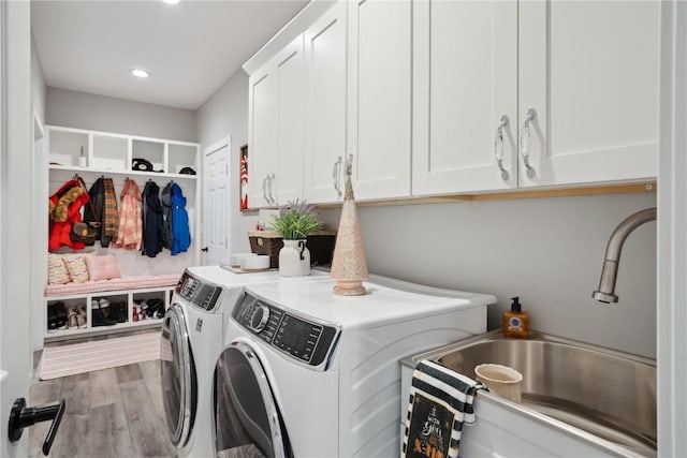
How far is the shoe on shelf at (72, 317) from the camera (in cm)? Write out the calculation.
Opposite edges: (73, 306), (72, 328)
True size ≈ 22.7 cm
Size in the image = √((73 - 72)² + (328 - 306)²) = 22 px
Focal length ≈ 380 px
Depth = focal length · true size / size in the image = 380 · 22.7 / 22 = 392.1 cm
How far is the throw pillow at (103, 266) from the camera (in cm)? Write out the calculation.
Opposite edges: (87, 267), (119, 267)
True size ≈ 35.8 cm
Size in the image = 119 - 87 = 32 px
Depth = focal length · true size / size in the image = 380 · 35.8 / 32 = 425.1 cm
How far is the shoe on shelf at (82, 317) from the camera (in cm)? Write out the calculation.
Opposite edges: (81, 303), (82, 328)
True size ≈ 26.3 cm
Size in the image = √((82 - 81)² + (328 - 303)²) = 25 px
Depth = focal length · true size / size in the image = 380 · 26.3 / 25 = 399.8 cm
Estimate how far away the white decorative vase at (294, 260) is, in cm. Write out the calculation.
Opposite edges: (294, 239), (294, 276)
True size ≈ 17.9 cm
Size in the image = 276 - 239 = 37 px
Depth = focal length · true size / size in the image = 380 · 17.9 / 37 = 183.8 cm
